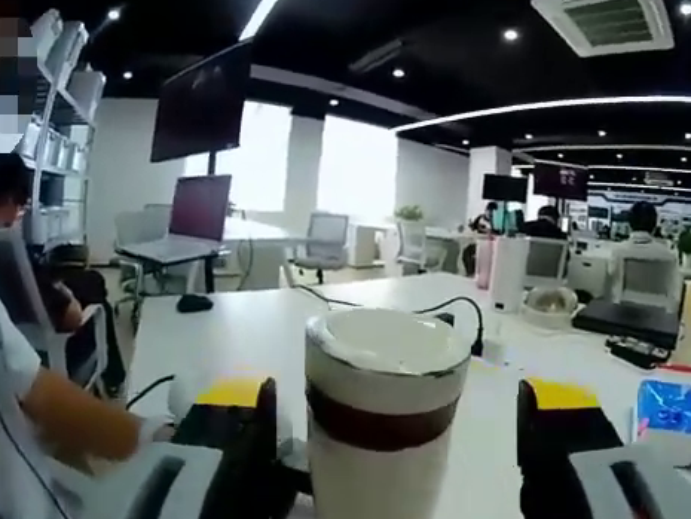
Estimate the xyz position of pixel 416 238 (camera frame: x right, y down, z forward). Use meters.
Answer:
(0.847, -0.247, 3.665)

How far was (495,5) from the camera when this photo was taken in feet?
6.069

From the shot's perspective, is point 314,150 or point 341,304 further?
point 314,150

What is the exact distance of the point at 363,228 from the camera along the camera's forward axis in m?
4.800

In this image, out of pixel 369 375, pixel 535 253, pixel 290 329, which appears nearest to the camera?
pixel 369 375

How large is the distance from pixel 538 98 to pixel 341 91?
2947 mm

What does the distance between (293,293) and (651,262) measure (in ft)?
6.758

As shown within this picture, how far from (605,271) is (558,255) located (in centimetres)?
59.8

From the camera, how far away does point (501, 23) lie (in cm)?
209.2

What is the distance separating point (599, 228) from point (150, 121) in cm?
742.0

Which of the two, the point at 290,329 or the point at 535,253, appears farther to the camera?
the point at 535,253

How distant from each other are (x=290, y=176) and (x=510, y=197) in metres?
3.284

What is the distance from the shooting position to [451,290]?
40.43 inches

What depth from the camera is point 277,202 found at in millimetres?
4710

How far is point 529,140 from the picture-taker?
4.975 meters

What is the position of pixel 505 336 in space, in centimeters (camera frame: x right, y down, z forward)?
(35.2, 17.9, 62.1)

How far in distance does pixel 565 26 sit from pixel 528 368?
8.448ft

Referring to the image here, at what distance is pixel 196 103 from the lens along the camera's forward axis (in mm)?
905

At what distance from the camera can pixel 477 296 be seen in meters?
0.962

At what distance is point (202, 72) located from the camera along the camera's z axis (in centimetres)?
88.8

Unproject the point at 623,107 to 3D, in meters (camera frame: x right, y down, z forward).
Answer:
(3.839, -2.135, 2.711)

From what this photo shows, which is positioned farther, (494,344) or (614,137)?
(614,137)

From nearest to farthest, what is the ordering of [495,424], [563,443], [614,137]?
[563,443], [495,424], [614,137]
